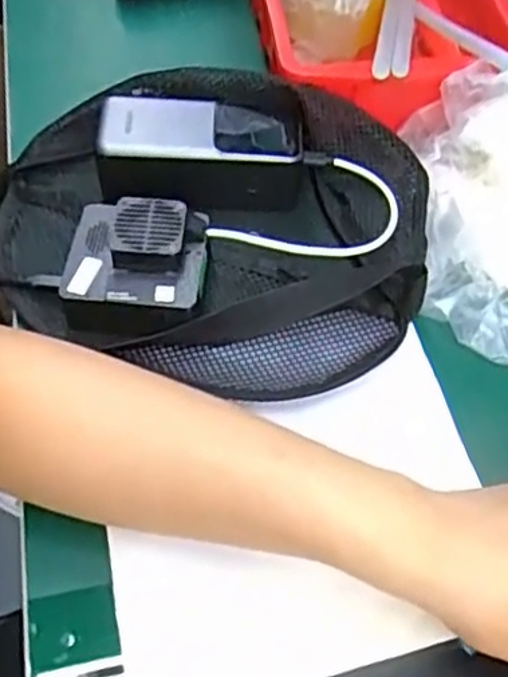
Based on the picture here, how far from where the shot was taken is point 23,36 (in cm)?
67.1

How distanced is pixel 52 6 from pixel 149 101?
0.239m

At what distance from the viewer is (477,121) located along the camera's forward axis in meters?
0.486

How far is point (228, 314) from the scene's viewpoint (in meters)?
0.442

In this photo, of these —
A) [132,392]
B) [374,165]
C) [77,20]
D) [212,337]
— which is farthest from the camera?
[77,20]

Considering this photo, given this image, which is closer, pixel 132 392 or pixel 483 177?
pixel 132 392

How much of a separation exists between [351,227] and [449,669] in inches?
10.81

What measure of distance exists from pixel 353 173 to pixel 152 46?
10.64 inches

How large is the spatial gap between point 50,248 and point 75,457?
20.0 cm

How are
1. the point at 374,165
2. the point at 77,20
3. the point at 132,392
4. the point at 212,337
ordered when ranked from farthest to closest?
1. the point at 77,20
2. the point at 374,165
3. the point at 212,337
4. the point at 132,392

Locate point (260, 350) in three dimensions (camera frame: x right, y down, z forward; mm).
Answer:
(4, 7, 458)

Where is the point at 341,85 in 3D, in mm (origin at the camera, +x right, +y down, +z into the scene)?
(58, -168, 496)

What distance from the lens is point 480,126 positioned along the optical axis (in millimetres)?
486

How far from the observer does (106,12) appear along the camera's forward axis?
0.652m

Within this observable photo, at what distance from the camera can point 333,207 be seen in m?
0.506

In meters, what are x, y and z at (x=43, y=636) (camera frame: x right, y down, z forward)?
(-0.097, 0.138, 0.369)

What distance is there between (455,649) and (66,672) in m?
0.181

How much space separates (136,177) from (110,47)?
24.3 cm

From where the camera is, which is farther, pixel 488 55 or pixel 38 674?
pixel 488 55

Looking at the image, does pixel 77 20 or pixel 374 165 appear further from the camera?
pixel 77 20

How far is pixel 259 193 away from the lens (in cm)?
50.1

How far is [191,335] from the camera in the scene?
0.441 meters

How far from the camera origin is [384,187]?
0.489 metres
